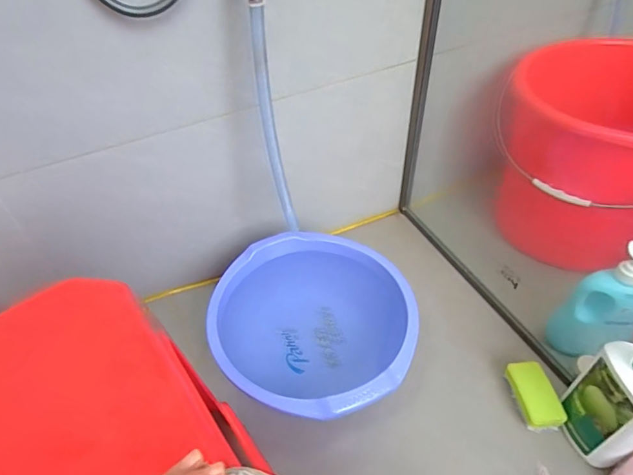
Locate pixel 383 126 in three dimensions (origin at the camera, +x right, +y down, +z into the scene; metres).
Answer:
(0.136, -0.230, 0.906)

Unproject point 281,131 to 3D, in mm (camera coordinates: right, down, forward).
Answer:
(-64, -193, 781)

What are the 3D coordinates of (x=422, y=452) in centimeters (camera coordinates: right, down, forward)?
(17.5, 35.8, 73.6)

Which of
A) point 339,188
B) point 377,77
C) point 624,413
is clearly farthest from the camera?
point 339,188

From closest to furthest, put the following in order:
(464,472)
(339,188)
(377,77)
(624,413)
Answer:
1. (624,413)
2. (464,472)
3. (377,77)
4. (339,188)

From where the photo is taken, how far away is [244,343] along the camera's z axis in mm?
803

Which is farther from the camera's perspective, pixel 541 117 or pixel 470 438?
pixel 541 117

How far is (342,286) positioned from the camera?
85.2 centimetres

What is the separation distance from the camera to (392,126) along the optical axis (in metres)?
0.922

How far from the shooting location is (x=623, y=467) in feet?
2.146

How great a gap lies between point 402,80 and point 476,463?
682mm

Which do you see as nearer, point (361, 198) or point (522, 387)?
point (522, 387)

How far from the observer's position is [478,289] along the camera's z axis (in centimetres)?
94.1

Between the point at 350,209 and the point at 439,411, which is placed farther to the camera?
the point at 350,209

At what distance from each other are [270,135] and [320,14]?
210 mm

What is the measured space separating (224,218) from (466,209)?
59.0cm

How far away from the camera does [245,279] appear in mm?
803

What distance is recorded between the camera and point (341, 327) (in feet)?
2.760

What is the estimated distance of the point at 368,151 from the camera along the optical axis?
933mm

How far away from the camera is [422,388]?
0.799 m

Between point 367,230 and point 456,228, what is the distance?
0.210m

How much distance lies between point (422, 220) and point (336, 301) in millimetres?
350

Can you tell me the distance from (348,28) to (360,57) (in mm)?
60
